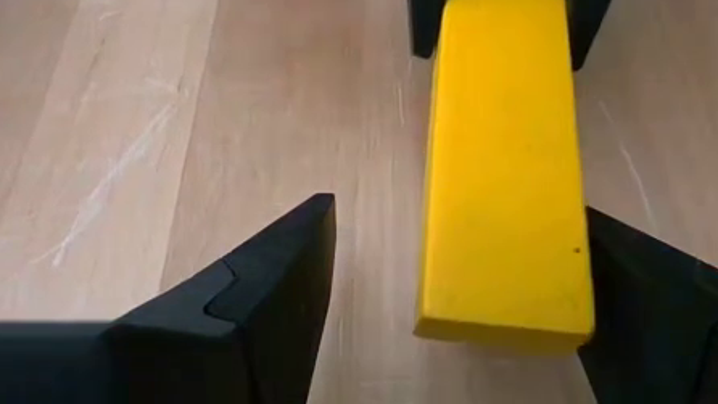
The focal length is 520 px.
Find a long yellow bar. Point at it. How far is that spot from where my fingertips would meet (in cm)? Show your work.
Where the fingertips would meet: pixel (438, 227), depth ≈ 11.0 cm
Long yellow bar: pixel (506, 293), depth ≈ 7.3 cm
Forward = object depth − fingertip depth = 7.3 − 11.0 = -3.7 cm
Right of the fingertips ≈ 0.6 cm
Down from the fingertips ≈ 0.3 cm
Distance = √(forward² + right² + down²) = √((-3.7)² + 0.6² + 0.3²) = 3.8 cm
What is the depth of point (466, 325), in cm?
7.3
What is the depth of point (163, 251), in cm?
13.0
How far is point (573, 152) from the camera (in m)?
0.085
